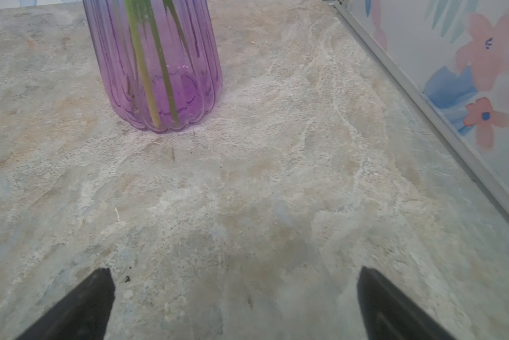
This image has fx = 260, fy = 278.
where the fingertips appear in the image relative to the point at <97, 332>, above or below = above
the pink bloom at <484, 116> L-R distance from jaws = 0.26 meters right
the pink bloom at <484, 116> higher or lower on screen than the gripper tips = higher
